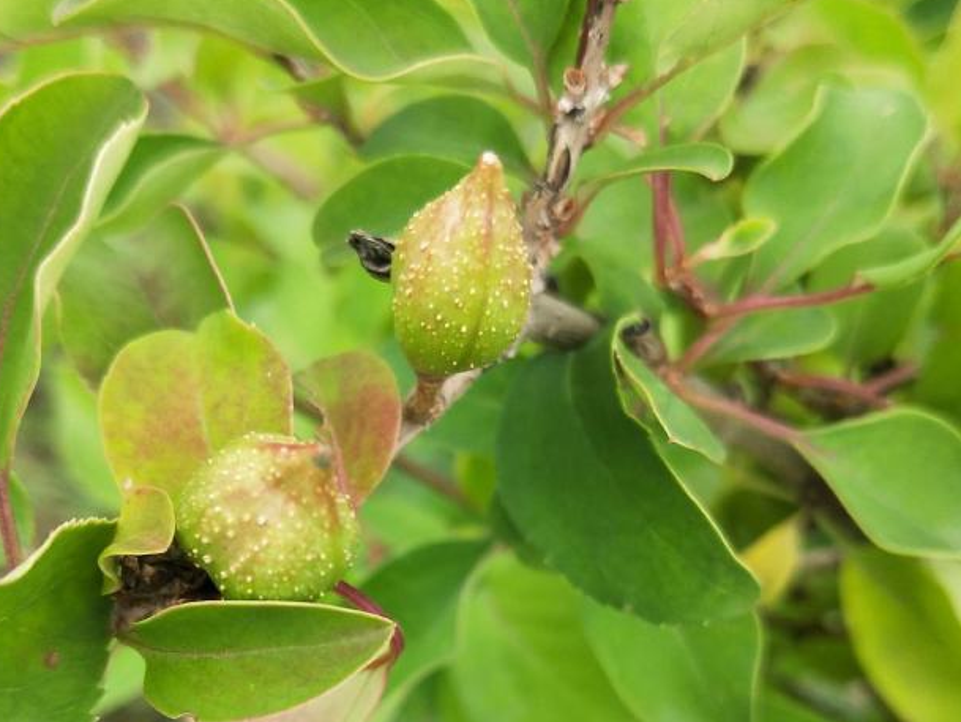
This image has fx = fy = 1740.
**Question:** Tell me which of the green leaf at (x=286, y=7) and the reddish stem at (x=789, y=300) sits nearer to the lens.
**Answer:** green leaf

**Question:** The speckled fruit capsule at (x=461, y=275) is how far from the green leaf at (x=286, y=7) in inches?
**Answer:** 1.0

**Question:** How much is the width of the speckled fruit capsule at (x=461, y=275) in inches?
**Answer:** 0.4

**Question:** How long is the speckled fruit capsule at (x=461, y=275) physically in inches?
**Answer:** 0.6

